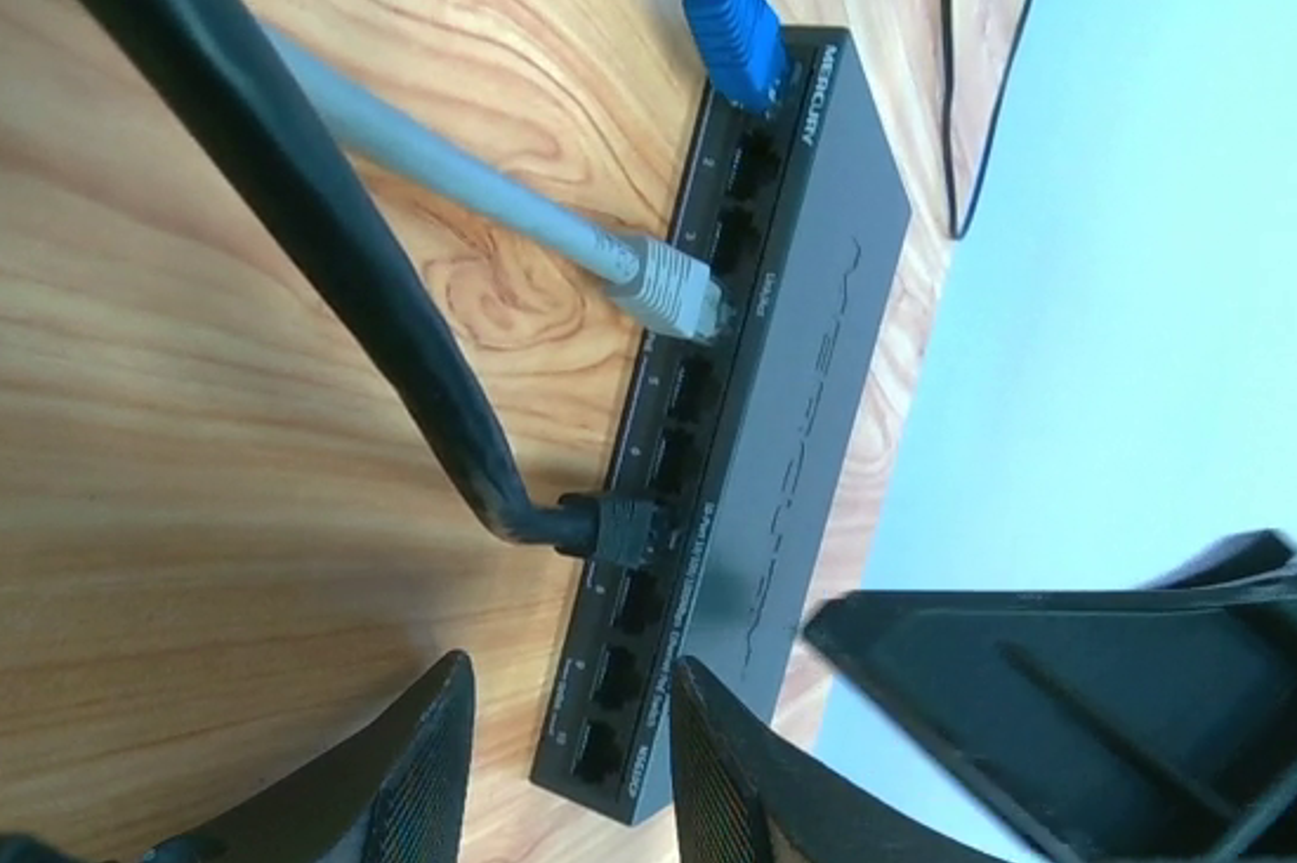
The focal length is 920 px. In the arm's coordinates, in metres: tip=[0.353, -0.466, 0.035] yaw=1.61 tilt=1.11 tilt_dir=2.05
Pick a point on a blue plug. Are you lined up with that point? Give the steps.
Blue plug: at (734, 27)
Spot straight below the gripper: (463, 651)
Offset right in the image ≈ 0.056 m
Offset up in the image ≈ 0.096 m
Image right, in the arm's axes = (cos(yaw), sin(yaw)) = (cos(1.61), sin(1.61)) = (-0.039, 0.999)
Image up, in the arm's axes = (-sin(yaw), cos(yaw)) = (-0.999, -0.039)
Move = offset right · image right + offset up · image up = 0.056 · (-0.039, 0.999) + 0.096 · (-0.999, -0.039) = (-0.098, 0.052) m
Target = tip + move = (0.353, -0.466) + (-0.098, 0.052) = (0.255, -0.414) m
Length of the move = √((-0.098)² + 0.052²) = 0.111 m
Lined up (within 0.02 m)? 0.111 ≥ 0.02, so no
